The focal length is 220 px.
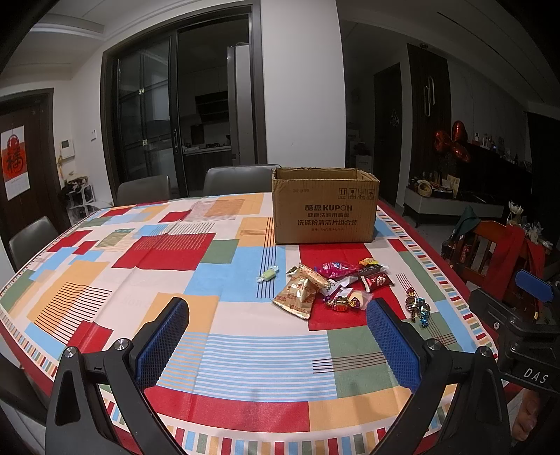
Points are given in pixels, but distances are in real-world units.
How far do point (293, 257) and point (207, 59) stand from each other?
12.461 ft

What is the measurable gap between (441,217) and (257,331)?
9.455ft

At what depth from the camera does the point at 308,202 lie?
1.447 ft

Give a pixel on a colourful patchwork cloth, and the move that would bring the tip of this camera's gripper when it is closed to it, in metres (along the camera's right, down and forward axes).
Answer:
(140, 266), offset (-0.321, 0.031, 0.298)

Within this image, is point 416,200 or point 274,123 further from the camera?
point 416,200

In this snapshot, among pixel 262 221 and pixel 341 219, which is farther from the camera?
pixel 262 221

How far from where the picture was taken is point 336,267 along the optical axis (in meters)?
0.361

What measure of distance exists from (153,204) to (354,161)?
3.433 metres

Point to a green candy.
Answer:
[268, 274]

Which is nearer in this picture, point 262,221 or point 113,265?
point 113,265

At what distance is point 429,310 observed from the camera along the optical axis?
0.878ft

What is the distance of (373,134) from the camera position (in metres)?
3.203

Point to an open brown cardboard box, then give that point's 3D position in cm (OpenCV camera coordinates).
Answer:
(324, 206), at (10.0, -6.6, 44.4)

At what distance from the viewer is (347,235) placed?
1.561 ft

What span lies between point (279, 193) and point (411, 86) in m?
2.676

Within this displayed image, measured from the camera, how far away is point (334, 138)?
4.739ft

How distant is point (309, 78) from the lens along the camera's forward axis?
1.230m

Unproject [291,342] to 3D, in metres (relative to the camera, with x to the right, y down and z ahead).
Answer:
(0.018, 0.140, 0.265)

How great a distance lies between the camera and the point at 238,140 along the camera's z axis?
1691 millimetres

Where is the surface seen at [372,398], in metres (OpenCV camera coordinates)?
(0.108, 0.183, 0.177)
